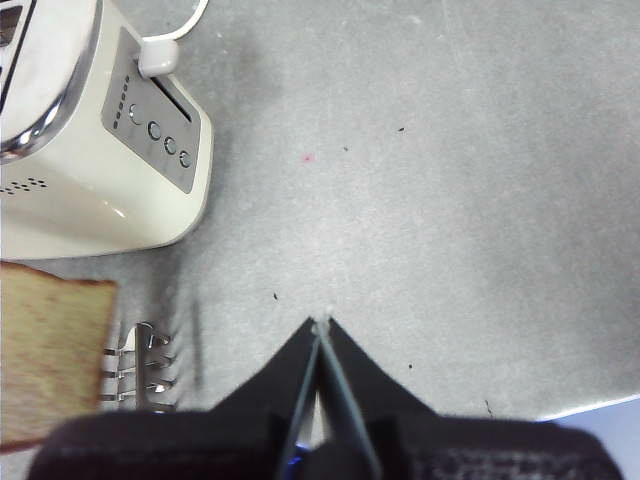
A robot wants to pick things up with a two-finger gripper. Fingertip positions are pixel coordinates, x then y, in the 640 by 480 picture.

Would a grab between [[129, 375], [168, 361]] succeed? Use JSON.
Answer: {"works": true}

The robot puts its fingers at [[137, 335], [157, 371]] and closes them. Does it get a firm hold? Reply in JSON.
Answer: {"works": false, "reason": "slips"}

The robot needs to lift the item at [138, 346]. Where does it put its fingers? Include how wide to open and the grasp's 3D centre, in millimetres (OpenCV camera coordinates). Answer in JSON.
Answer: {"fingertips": [[131, 368], [164, 356]], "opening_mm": 32, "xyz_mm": [-151, 104, 380]}

